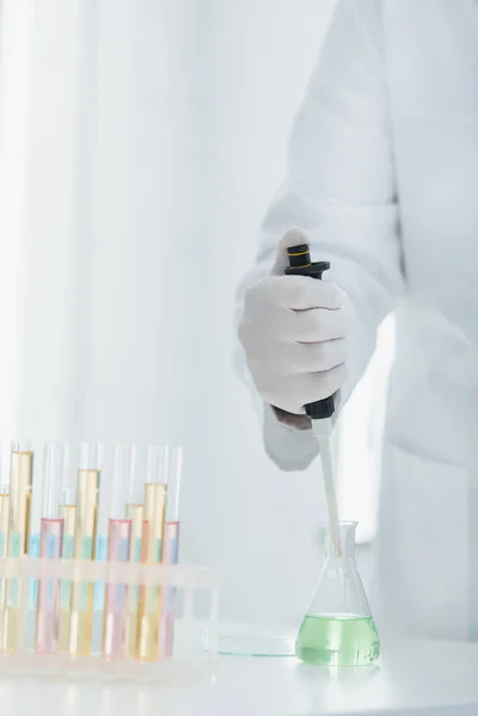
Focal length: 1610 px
The object referred to as the erlenmeyer flask located at [339, 611] is roughly 0.096 metres long.
The physical length of the transparent glass tube located at [84, 549] comes to roughly 0.134 metres.
Comparing the real dimensions of the test tube located at [152, 557] and the micropipette located at [320, 406], the bigger is the micropipette.
